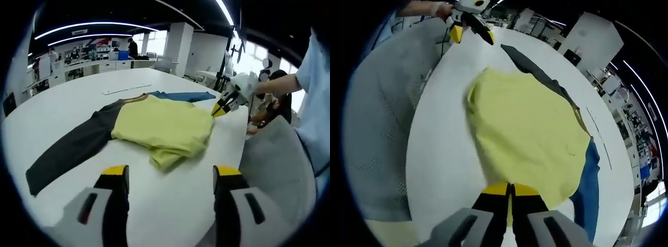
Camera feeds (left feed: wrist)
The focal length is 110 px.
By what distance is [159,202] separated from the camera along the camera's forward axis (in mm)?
140

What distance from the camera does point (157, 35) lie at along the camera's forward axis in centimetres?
435.1

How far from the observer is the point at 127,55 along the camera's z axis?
217.1 centimetres

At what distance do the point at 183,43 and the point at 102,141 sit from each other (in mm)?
4626

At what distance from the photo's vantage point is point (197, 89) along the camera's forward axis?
0.708 meters

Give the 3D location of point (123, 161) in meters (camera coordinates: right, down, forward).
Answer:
(-0.094, 0.082, 0.196)

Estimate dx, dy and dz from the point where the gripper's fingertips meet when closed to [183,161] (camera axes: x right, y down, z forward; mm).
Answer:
(32, 37, 99)

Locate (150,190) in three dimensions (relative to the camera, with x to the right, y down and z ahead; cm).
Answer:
(-3.3, 12.1, 15.6)

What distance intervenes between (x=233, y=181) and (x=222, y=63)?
114.5 centimetres

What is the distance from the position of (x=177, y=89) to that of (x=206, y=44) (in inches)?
188.27

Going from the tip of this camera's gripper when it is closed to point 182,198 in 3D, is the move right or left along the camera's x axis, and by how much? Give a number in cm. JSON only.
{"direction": "right", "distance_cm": 2.4}

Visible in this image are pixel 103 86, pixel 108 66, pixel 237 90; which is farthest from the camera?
pixel 108 66

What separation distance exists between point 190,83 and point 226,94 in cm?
55.3

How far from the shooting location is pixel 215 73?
2566mm

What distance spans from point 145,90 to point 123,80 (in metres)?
0.243

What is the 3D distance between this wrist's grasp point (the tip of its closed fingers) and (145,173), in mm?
89

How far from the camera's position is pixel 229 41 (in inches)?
29.12

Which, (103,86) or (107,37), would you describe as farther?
(107,37)

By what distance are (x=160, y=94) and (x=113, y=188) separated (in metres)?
0.459

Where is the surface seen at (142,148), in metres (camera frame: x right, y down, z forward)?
(-0.061, 0.061, 0.236)

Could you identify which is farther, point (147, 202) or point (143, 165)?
point (143, 165)

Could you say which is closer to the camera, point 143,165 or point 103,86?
point 143,165

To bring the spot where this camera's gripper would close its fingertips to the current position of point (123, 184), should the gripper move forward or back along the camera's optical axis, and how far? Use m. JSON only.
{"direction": "back", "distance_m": 0.049}

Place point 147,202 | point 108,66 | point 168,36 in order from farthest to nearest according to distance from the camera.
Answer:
point 168,36 > point 108,66 > point 147,202

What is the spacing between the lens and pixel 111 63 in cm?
188.3

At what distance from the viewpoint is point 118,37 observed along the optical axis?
14.429ft

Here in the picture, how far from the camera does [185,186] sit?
6.79 inches
